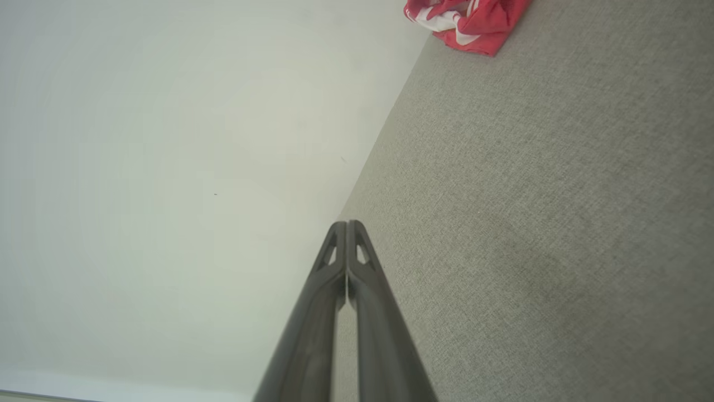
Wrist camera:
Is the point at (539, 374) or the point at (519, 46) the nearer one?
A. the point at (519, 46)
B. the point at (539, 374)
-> B. the point at (539, 374)
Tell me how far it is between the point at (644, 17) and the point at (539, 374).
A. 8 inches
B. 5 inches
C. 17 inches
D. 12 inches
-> A. 8 inches
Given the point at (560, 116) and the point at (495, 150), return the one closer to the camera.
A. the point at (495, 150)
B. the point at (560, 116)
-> B. the point at (560, 116)
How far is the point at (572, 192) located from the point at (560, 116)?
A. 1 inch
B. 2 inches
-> B. 2 inches
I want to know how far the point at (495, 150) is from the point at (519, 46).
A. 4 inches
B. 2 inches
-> A. 4 inches
